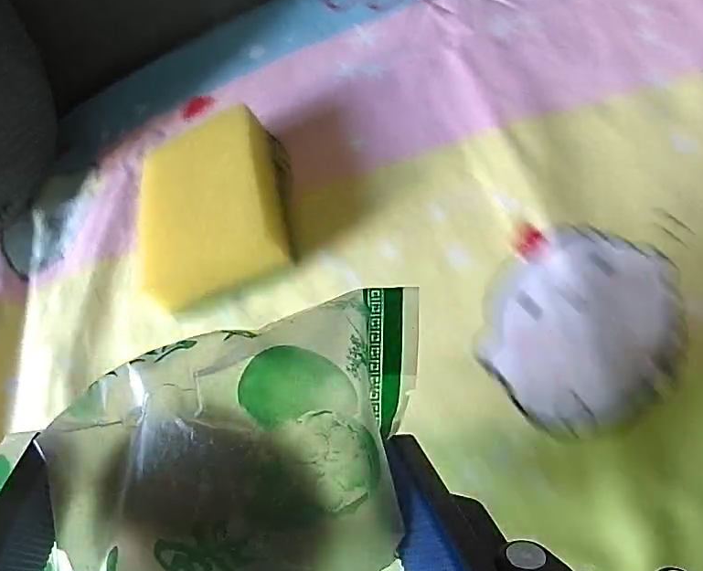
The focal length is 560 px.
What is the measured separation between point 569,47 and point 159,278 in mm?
216

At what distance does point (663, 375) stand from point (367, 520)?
4.39 inches

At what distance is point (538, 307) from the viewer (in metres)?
0.184

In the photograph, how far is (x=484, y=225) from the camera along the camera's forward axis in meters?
0.208

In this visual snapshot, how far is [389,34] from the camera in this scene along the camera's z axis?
293mm

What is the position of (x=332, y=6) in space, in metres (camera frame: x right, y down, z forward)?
(-0.005, -0.179, 0.334)

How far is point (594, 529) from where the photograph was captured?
142 mm

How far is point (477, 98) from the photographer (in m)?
0.242

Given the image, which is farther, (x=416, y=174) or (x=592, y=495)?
(x=416, y=174)

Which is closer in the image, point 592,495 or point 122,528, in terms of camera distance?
point 122,528

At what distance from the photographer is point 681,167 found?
0.609 ft

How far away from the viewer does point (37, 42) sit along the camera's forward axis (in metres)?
0.380

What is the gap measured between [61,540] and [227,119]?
0.211 m

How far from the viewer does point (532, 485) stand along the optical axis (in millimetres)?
156

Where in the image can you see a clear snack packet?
(229, 476)

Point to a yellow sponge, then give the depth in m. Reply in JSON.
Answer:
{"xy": [216, 206], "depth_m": 0.230}

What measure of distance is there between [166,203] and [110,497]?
17.4 centimetres

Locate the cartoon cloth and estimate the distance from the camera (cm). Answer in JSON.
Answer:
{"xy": [641, 366], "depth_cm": 16.0}

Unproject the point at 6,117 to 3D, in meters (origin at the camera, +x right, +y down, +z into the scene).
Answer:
(-0.223, -0.116, 0.312)
